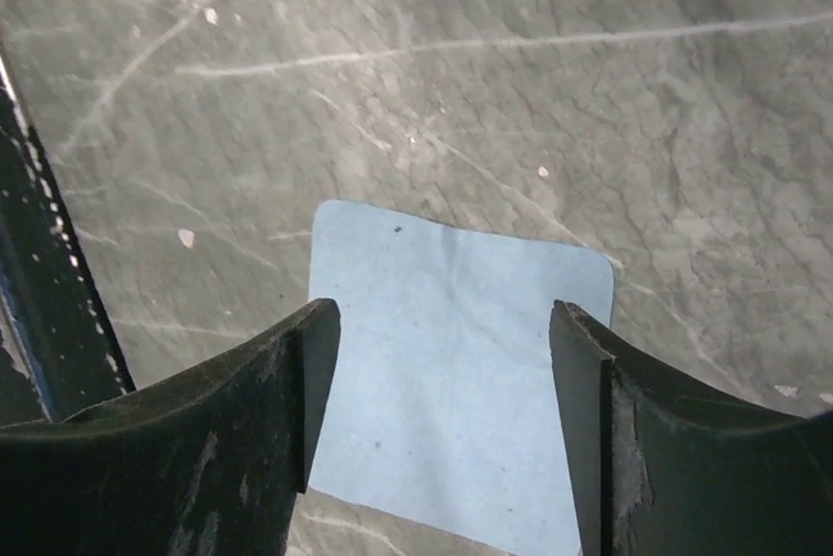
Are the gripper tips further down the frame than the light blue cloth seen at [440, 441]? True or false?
False.
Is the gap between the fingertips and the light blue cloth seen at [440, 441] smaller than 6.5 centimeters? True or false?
False.
